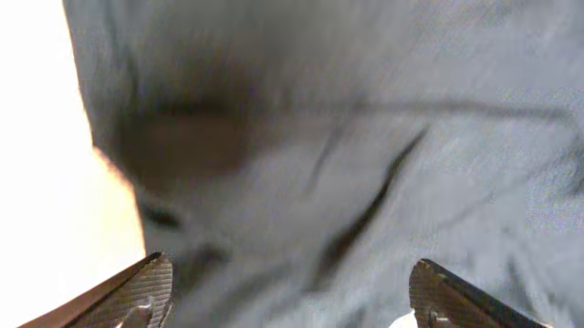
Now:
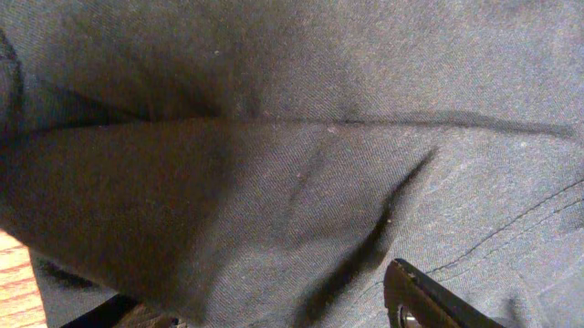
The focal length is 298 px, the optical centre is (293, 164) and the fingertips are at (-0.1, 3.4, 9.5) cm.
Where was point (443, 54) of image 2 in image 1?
[438, 53]
